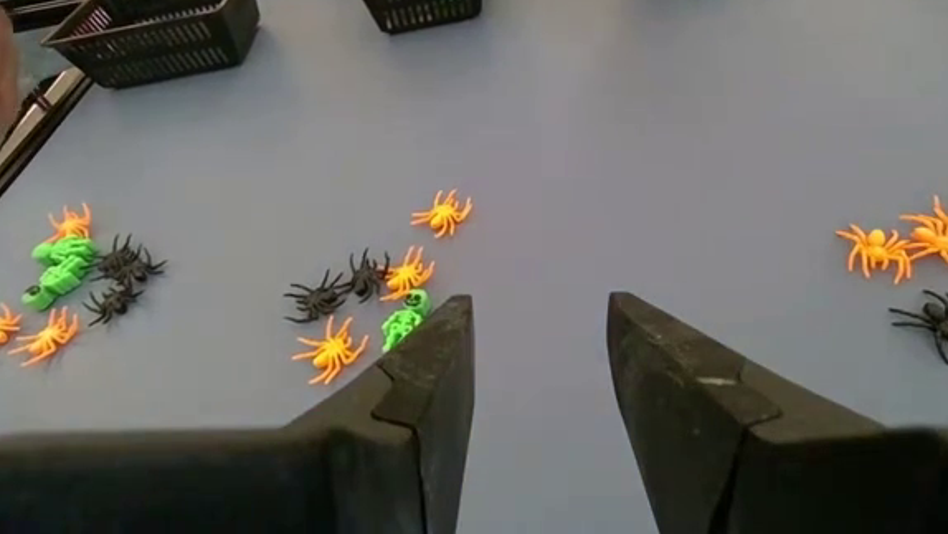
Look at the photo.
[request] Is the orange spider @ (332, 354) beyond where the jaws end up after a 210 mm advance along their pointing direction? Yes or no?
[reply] No.
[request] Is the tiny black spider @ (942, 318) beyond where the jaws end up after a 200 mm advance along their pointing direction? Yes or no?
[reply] No.
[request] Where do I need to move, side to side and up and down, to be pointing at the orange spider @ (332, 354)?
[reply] 82 mm to the left / 82 mm down.
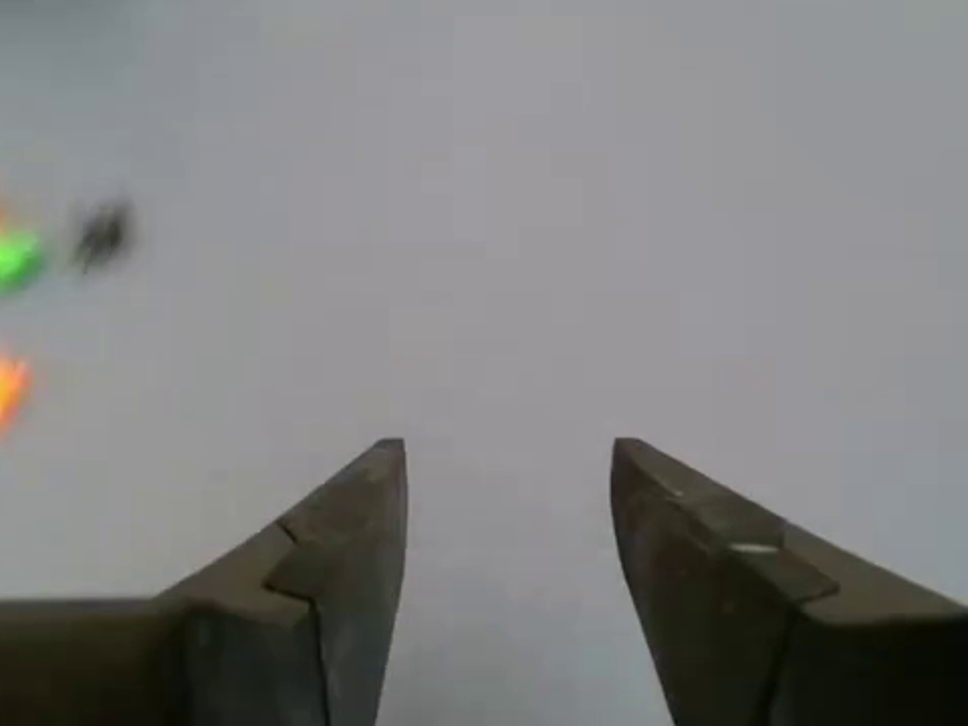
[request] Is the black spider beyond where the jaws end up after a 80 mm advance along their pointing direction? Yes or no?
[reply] Yes.
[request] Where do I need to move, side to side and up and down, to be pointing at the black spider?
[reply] 162 mm to the left / 9 mm up.
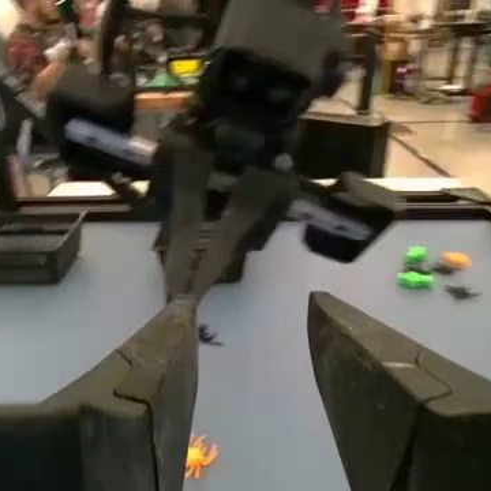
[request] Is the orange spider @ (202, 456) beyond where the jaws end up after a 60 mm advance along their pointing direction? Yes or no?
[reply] Yes.
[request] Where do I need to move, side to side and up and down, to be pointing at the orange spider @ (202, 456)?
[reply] 15 mm to the left / 186 mm down.
